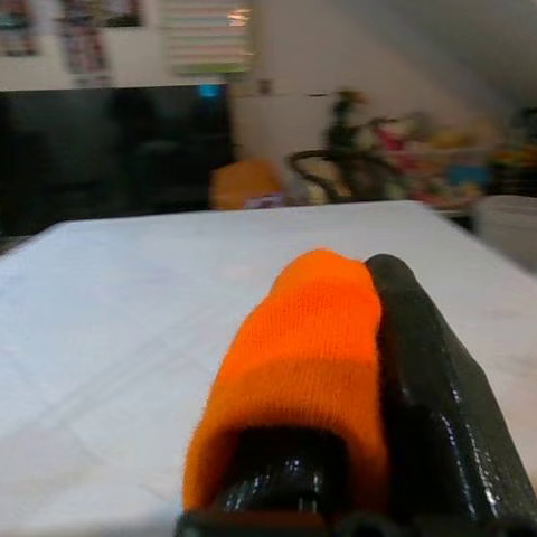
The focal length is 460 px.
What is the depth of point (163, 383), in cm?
36.0
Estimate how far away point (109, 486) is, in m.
0.26
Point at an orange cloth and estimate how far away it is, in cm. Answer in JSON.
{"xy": [299, 368], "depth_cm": 5.9}
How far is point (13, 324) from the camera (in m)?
0.47
